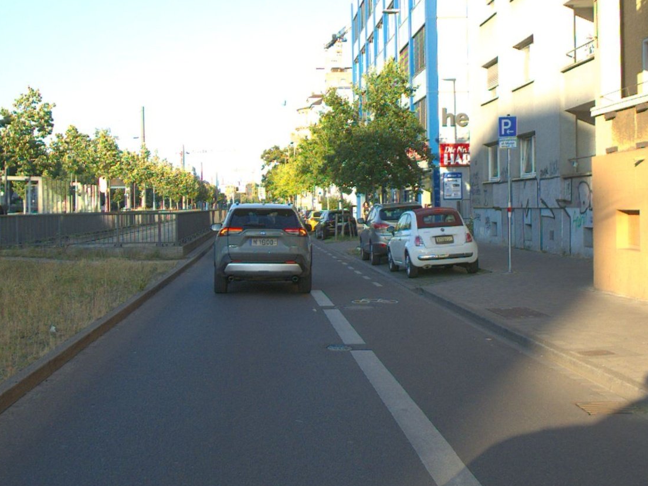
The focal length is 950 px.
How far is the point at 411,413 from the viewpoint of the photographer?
719cm

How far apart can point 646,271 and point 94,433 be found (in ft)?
32.4

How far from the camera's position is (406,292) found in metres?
18.0

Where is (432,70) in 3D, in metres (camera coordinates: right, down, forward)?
(5.06, -7.67, 43.95)

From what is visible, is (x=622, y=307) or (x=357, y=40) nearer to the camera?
(x=622, y=307)

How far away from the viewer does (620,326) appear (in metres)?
11.2

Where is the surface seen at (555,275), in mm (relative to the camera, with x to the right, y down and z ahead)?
(4592, 609, 18800)

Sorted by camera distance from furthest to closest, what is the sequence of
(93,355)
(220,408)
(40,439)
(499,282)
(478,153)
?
1. (478,153)
2. (499,282)
3. (93,355)
4. (220,408)
5. (40,439)

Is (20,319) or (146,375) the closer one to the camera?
(146,375)

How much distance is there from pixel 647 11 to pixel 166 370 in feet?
48.6

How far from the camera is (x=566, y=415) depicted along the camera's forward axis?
7074 mm

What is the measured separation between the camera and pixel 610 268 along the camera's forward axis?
51.2 feet

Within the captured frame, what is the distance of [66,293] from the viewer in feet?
55.8

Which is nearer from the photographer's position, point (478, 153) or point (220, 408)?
point (220, 408)

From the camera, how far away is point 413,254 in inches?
840

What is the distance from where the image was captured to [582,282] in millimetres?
16976

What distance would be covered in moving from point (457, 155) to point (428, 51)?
15.6ft

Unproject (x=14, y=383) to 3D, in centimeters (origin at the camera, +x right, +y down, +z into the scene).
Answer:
(-254, 110, 786)

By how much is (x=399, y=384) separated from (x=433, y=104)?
1442 inches

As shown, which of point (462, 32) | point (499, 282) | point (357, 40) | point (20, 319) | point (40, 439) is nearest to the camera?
point (40, 439)

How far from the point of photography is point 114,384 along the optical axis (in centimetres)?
850

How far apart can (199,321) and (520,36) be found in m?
19.3

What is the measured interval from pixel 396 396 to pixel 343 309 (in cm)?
684
